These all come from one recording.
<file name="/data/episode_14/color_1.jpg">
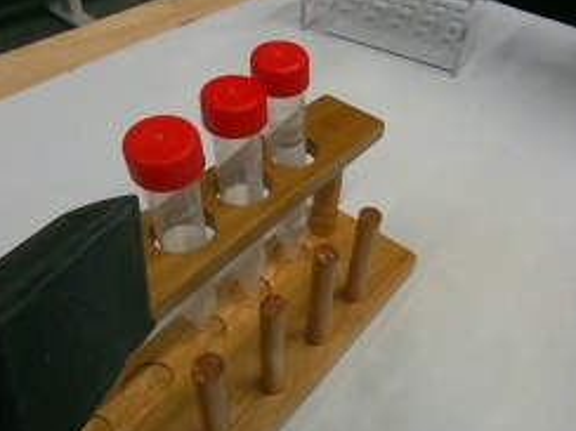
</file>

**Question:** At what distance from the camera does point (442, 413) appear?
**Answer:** 22.4 centimetres

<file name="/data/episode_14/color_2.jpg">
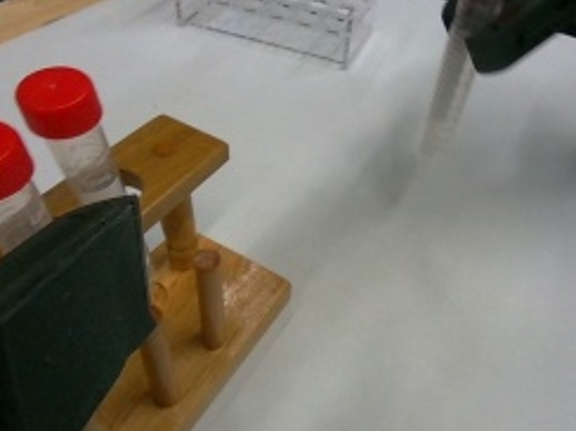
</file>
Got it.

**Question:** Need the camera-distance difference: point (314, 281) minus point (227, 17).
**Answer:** -16.8 centimetres

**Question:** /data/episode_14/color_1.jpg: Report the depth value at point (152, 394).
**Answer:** 21.4 centimetres

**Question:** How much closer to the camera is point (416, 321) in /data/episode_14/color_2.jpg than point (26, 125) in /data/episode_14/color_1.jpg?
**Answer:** 11.1 centimetres

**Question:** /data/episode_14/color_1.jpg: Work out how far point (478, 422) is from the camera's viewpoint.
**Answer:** 22.0 centimetres

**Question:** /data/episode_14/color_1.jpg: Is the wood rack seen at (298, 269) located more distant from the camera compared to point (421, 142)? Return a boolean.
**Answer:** False

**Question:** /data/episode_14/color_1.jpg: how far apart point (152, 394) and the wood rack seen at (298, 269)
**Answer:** 8.7 centimetres

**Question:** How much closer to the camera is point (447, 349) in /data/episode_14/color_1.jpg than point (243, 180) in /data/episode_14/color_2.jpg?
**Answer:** 7.5 centimetres

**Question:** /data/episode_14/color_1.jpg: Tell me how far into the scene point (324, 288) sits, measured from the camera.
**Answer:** 20.1 centimetres

